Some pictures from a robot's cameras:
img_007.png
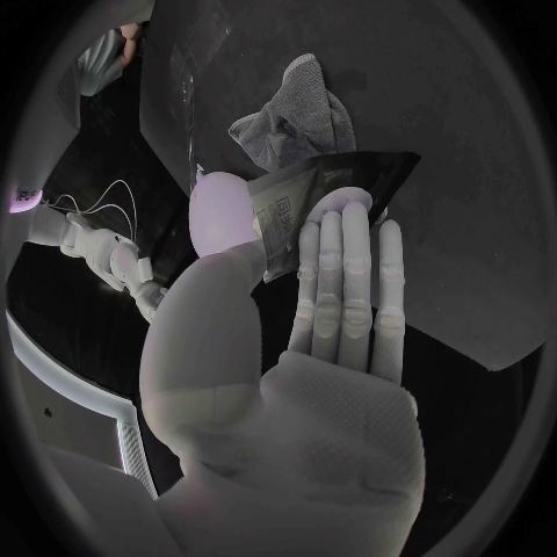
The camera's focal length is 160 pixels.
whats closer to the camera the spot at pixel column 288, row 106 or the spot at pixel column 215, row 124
Comparing the spot at pixel column 288, row 106 and the spot at pixel column 215, row 124, the smaller distance from the camera belongs to the spot at pixel column 288, row 106.
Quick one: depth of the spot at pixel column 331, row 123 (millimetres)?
The camera sees the spot at pixel column 331, row 123 at a depth of 118 mm.
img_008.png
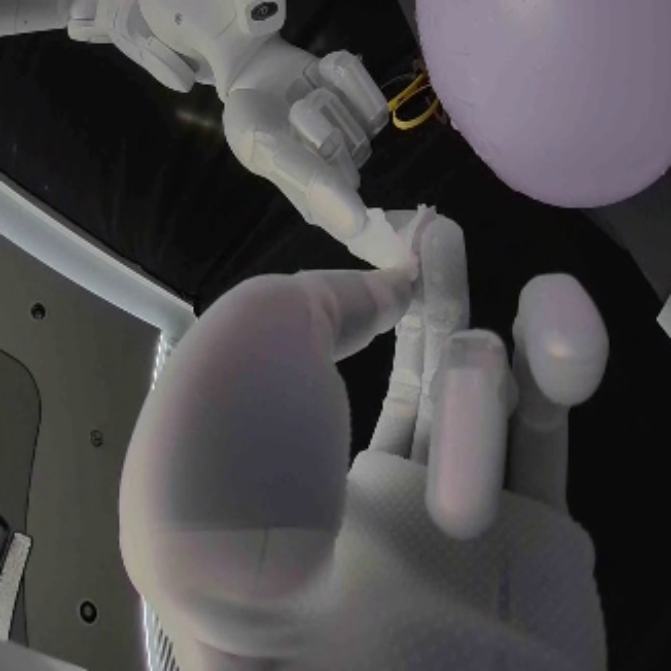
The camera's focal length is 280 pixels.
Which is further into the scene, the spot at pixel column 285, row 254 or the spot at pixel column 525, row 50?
Of the spot at pixel column 285, row 254 and the spot at pixel column 525, row 50, the one sitting further away is the spot at pixel column 285, row 254.
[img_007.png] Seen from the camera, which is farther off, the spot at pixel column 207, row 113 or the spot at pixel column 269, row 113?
Of the spot at pixel column 207, row 113 and the spot at pixel column 269, row 113, the one farther from the camera is the spot at pixel column 207, row 113.
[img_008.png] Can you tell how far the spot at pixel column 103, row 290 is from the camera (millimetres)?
The camera is separated from the spot at pixel column 103, row 290 by 1109 mm.
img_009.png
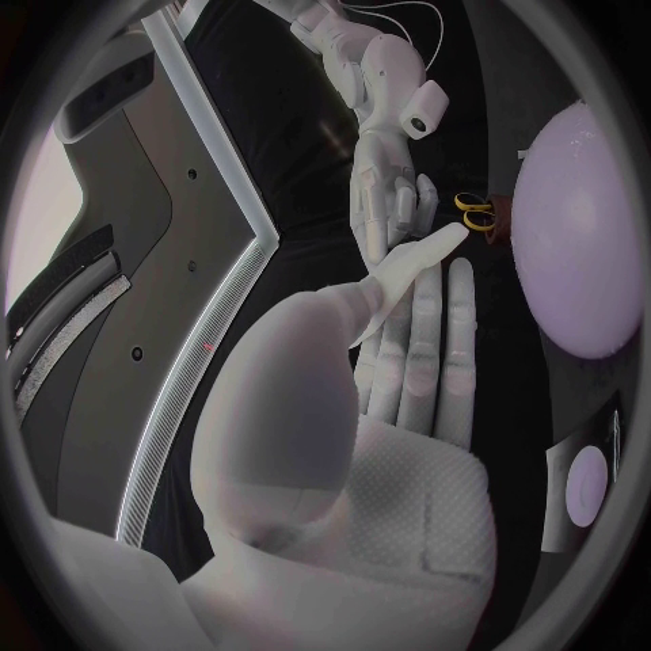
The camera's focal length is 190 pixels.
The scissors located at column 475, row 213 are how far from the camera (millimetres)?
The camera's distance to the scissors located at column 475, row 213 comes out to 256 mm.
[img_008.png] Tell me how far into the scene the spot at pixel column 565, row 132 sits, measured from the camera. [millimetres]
The distance between the lens and the spot at pixel column 565, row 132 is 76 mm.
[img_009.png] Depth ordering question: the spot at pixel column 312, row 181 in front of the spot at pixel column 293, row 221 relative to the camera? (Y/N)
Y.
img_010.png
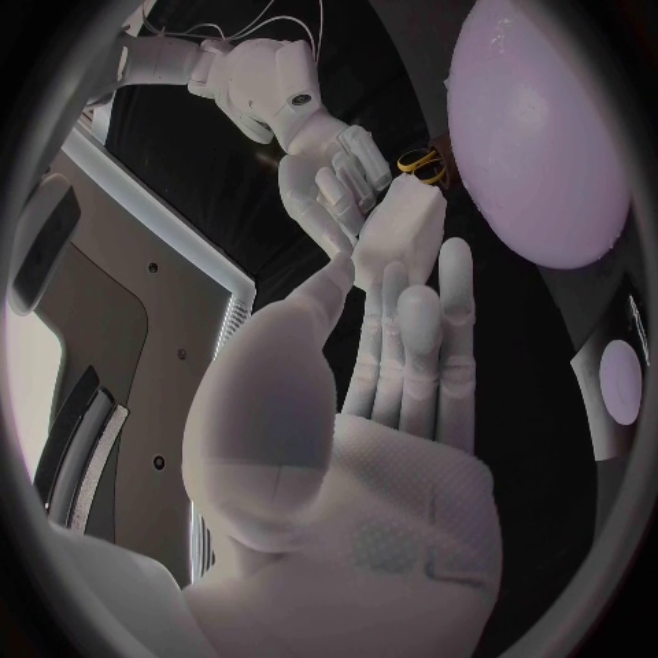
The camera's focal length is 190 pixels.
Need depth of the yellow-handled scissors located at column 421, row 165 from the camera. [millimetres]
The distance from the camera to the yellow-handled scissors located at column 421, row 165 is 256 mm.
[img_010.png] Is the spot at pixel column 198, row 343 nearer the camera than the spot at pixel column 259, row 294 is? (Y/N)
Y.
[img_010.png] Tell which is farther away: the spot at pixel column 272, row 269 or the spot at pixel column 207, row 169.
Of the spot at pixel column 272, row 269 and the spot at pixel column 207, row 169, the one farther from the camera is the spot at pixel column 272, row 269.
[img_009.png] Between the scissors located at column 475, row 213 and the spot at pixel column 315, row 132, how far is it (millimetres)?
The Euclidean distance from the spot at pixel column 315, row 132 to the scissors located at column 475, row 213 measures 930 mm.
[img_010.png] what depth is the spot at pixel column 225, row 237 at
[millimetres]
The camera's distance to the spot at pixel column 225, row 237 comes out to 1212 mm.
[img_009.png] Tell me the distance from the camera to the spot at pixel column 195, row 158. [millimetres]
The spot at pixel column 195, row 158 is at a depth of 853 mm.
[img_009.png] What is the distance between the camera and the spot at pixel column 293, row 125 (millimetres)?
Relative to the camera, the spot at pixel column 293, row 125 sits at a depth of 802 mm.
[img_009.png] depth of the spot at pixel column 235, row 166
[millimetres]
The range from the camera to the spot at pixel column 235, row 166 is 1095 mm.
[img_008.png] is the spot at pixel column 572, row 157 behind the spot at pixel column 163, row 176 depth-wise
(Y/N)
N.
